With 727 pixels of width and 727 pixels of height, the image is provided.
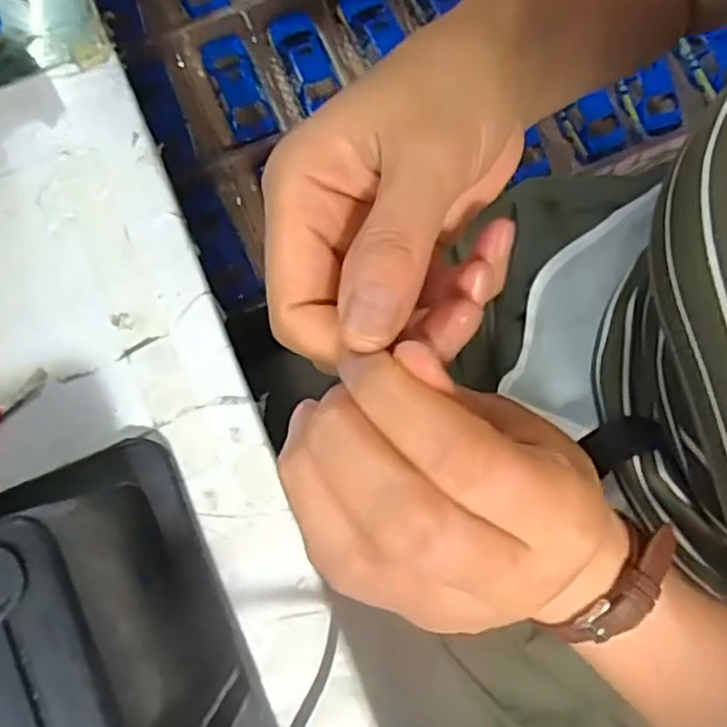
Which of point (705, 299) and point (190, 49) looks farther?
point (190, 49)

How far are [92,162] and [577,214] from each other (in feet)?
1.043

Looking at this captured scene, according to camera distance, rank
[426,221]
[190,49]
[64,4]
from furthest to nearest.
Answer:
[190,49], [64,4], [426,221]

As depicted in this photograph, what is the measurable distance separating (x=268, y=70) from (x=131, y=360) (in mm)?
538

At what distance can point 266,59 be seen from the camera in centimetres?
71.6

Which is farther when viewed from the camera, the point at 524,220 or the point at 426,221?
the point at 524,220

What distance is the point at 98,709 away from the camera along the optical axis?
174 mm

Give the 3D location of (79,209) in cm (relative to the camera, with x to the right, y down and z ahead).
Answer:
(-12.3, -6.7, 28.6)

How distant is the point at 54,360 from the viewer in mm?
276

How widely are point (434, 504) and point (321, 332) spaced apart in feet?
0.186

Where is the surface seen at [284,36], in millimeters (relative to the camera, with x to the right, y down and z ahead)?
(-85, -352, 710)

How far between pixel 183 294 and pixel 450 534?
7.13 inches

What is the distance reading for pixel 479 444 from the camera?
0.144 metres

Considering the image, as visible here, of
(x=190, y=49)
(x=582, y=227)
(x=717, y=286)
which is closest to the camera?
(x=717, y=286)

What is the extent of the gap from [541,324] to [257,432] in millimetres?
230

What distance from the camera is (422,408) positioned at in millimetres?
145

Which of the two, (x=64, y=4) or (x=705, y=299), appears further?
(x=64, y=4)

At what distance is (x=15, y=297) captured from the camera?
279 mm

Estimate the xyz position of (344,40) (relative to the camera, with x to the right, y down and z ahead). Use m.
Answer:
(-0.021, -0.351, 0.719)

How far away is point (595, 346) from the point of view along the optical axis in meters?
0.403

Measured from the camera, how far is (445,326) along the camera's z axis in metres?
0.174

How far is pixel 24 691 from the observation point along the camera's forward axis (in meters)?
0.173

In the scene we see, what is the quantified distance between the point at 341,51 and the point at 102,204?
1.700ft
